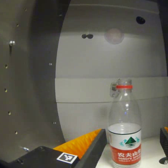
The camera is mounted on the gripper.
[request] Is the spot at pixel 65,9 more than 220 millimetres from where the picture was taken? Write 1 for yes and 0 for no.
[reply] 1
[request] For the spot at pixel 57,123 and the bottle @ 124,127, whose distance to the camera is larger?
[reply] The spot at pixel 57,123
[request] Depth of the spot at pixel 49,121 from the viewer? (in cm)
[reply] Around 28.1 centimetres
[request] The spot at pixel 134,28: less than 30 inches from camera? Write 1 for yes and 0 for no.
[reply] 1
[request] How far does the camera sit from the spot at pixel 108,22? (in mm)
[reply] Around 339 millimetres
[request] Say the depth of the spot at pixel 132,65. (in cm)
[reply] Around 32.6 centimetres
